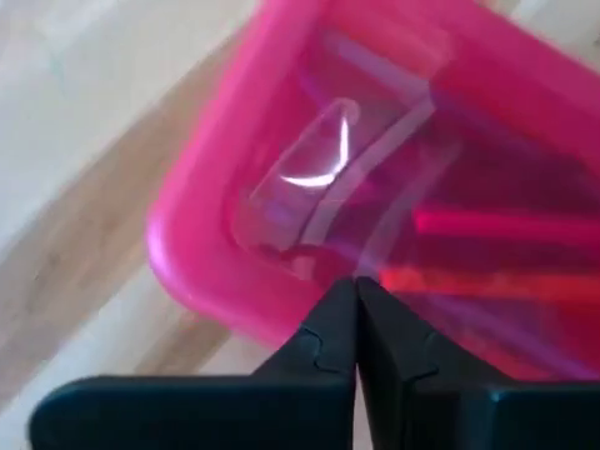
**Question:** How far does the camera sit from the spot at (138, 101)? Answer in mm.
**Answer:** The spot at (138, 101) sits about 173 millimetres away.

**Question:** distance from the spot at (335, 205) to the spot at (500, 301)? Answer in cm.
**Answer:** Straight line: 8.2 centimetres.

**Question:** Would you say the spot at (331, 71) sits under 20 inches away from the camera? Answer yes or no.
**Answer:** Yes.

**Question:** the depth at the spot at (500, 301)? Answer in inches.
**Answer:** The spot at (500, 301) sits about 6.6 inches away.

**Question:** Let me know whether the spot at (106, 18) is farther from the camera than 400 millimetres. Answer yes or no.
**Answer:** No.

